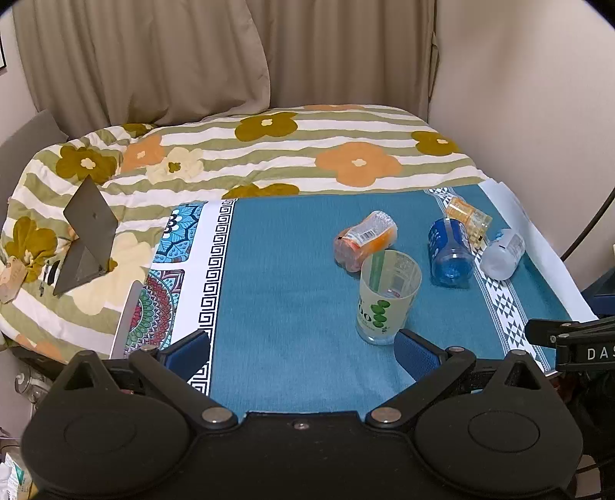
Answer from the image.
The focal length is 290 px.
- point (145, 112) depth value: 129 cm
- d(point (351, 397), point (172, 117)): 166 cm
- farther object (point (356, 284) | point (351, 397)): point (356, 284)
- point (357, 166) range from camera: 92 cm
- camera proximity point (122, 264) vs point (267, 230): point (267, 230)
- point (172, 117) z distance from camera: 136 cm
